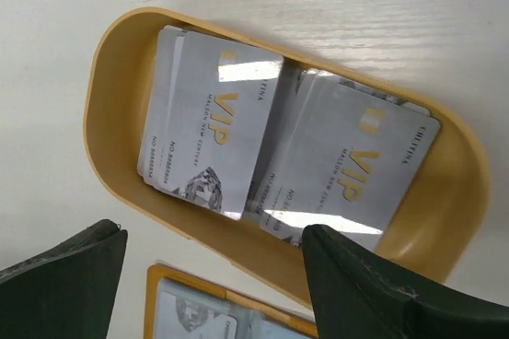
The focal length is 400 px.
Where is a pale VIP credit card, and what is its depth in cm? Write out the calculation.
Position in the image: (355, 153)
Edges: (287, 149), (402, 197)
Apparent size = sqrt((402 - 287)^2 + (197 - 149)^2) = 125 px
Real size ≈ 5.9 cm
Depth = focal length * real size / apparent size = 400 * 5.9 / 125 = 18.9 cm
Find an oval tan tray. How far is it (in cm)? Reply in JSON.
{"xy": [437, 219], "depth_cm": 18.1}
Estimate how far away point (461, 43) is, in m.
0.17
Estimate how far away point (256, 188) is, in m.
0.22
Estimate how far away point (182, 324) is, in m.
0.26
